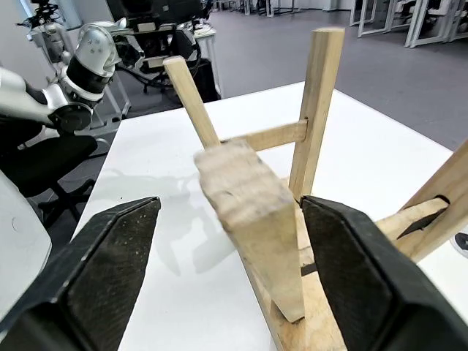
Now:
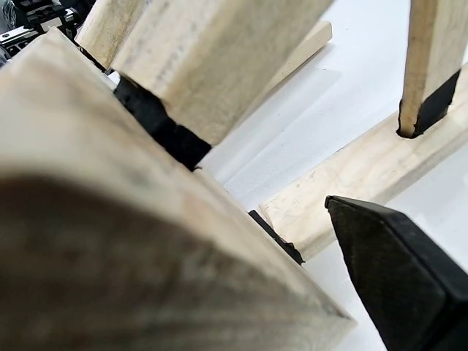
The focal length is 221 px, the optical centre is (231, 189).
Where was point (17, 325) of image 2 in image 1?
on the gripper
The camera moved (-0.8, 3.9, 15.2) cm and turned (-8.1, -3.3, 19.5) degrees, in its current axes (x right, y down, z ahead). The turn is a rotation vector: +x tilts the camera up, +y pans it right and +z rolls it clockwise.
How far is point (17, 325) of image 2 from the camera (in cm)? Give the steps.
Match in image 1: it moves with the camera, so can't triangulate
Estimated depth: about 3.5 cm
